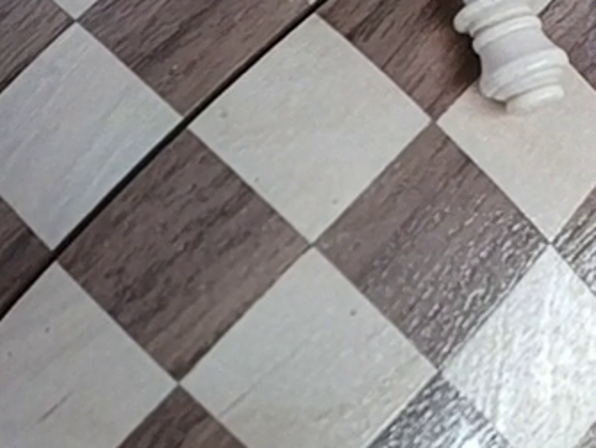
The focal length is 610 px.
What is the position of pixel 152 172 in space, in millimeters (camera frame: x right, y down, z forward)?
(-23, -9, 98)

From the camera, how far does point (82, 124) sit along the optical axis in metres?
0.098

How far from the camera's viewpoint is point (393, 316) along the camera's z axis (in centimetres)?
9.8

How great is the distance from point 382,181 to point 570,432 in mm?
56

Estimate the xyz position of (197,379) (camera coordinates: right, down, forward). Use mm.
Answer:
(-16, 24, 93)

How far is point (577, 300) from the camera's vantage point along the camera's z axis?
0.102 metres

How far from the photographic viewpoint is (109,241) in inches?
3.75

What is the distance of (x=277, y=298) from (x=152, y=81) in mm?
42

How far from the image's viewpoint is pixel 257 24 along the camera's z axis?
10.3 cm

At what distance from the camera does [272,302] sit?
96mm

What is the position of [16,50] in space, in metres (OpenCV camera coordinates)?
(-0.049, -0.032, 0.099)

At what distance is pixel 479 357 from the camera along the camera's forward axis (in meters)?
0.098

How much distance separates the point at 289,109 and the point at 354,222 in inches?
0.85

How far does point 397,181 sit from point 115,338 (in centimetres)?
5.3

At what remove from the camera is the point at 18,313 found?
9.2 cm

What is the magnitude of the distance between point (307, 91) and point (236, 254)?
0.030 m

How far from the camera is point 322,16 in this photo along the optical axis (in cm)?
10.5
